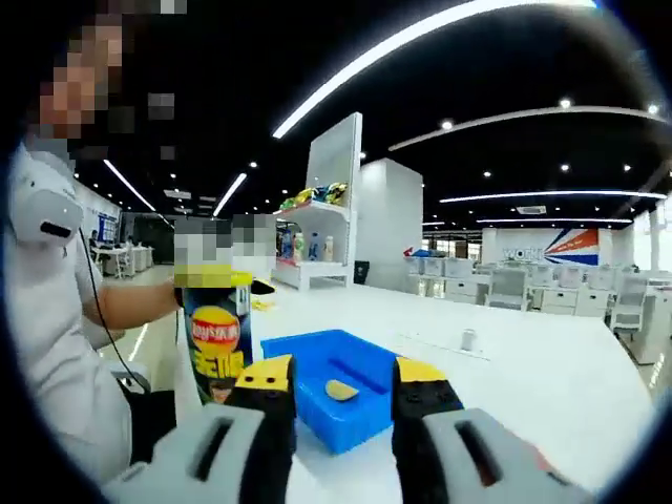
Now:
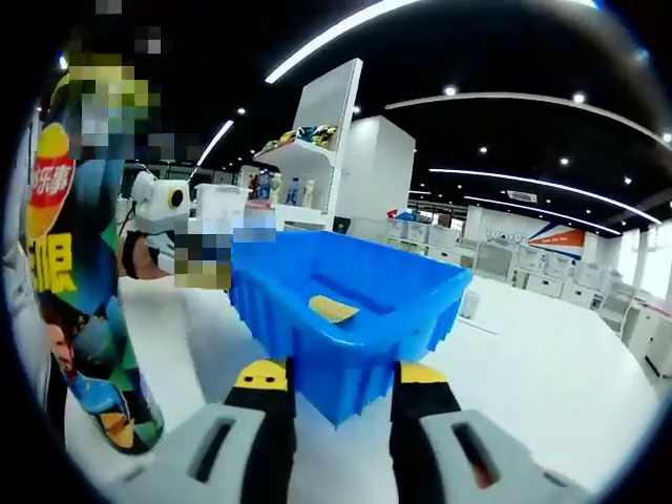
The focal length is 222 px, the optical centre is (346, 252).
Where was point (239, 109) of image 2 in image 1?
[252, 164]
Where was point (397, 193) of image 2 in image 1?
[410, 232]
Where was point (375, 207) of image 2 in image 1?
[391, 249]
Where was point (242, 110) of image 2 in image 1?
[254, 164]
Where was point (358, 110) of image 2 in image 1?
[365, 156]
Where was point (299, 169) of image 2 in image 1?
[318, 226]
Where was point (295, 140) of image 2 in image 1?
[311, 201]
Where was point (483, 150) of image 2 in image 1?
[487, 174]
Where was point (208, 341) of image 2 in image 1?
hidden
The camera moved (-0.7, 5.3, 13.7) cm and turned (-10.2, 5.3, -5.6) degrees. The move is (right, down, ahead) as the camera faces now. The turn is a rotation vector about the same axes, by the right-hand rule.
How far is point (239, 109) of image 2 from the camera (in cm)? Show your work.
Same point in image 1: (252, 164)
Lens distortion: too large to triangulate
Depth by eye ≈ 299.0 cm
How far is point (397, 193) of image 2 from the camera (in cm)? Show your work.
Same point in image 1: (410, 232)
Lens distortion: small
Without the rotation = (410, 232) rotated by (10.2, -5.3, 5.6) degrees = (393, 198)
Disparity in y = 198 - 193 = 5 px, too small to triangulate
Depth by eye ≈ 335.8 cm
